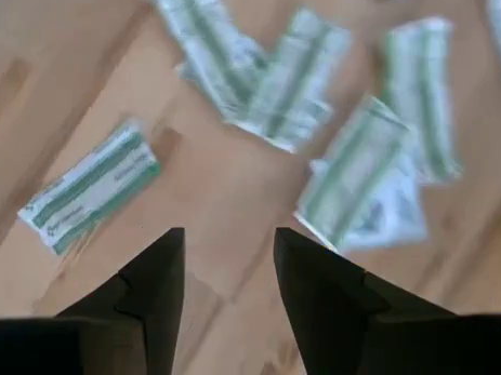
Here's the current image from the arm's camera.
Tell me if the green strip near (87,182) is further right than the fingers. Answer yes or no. No.
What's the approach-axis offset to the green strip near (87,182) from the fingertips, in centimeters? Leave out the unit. 9.5
